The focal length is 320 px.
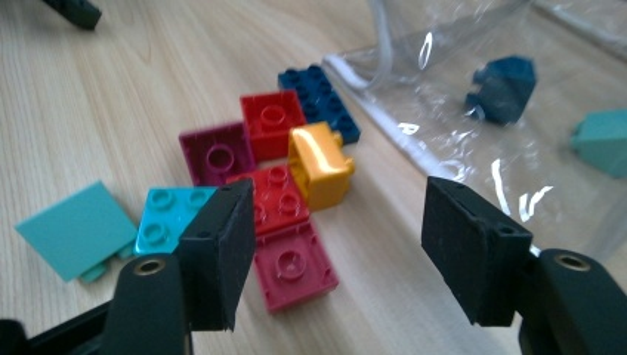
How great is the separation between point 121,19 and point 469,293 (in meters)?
0.293

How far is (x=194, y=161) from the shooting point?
6.28 inches

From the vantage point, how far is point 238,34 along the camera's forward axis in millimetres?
249

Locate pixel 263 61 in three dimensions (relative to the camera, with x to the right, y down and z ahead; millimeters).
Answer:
(-36, -84, 233)

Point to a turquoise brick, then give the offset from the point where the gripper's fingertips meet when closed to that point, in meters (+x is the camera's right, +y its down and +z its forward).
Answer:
(167, 218), offset (-0.072, 0.011, 0.028)

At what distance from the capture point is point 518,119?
216mm

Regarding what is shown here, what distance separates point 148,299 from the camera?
56 millimetres

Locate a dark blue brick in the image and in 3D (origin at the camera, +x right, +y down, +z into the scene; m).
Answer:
(321,99), at (0.005, -0.048, 0.200)

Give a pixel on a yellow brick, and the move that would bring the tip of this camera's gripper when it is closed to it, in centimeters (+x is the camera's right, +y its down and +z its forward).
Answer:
(321, 164), offset (-0.5, -1.2, 3.5)

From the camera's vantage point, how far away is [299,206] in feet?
0.475

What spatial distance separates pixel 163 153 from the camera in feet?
0.593

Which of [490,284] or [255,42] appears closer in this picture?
[490,284]

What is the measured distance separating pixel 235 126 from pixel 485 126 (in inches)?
6.44

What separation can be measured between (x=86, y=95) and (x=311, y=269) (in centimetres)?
17.8

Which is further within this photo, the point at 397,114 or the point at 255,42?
the point at 255,42

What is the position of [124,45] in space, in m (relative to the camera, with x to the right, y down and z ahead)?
(-0.135, -0.095, 0.230)

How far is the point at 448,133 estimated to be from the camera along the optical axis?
0.207 meters

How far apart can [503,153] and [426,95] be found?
6.3 centimetres

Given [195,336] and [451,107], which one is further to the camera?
[451,107]

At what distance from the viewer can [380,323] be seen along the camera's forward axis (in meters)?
0.142
